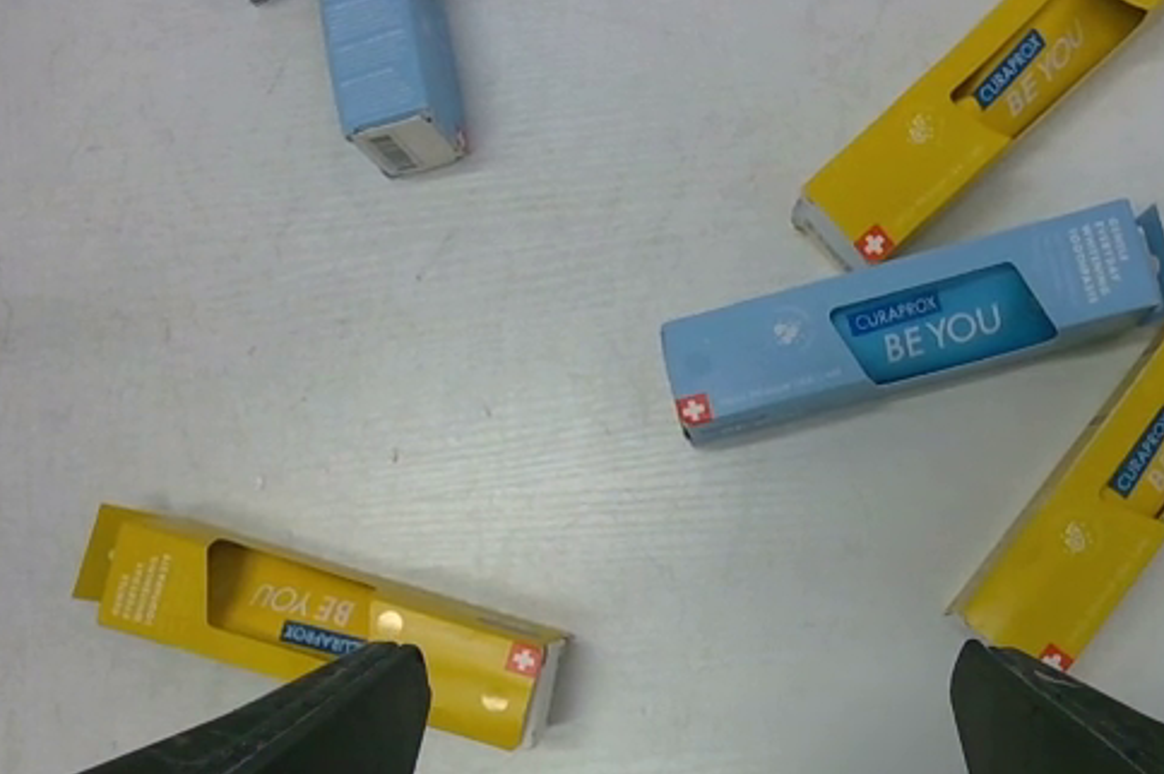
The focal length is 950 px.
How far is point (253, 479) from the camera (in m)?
0.357
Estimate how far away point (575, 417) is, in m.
0.347
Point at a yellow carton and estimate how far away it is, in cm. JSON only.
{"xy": [323, 626], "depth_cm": 32.3}
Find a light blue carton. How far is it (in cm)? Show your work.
Location: (924, 325)
Edges: (904, 259), (936, 379)
Apparent size = sqrt((936 - 904)**2 + (379 - 259)**2) = 124 px
Real size ~ 4.1 cm
Depth = focal length * real size / apparent size = 950 * 4.1 / 124 = 31.4 cm
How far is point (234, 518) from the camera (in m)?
0.356
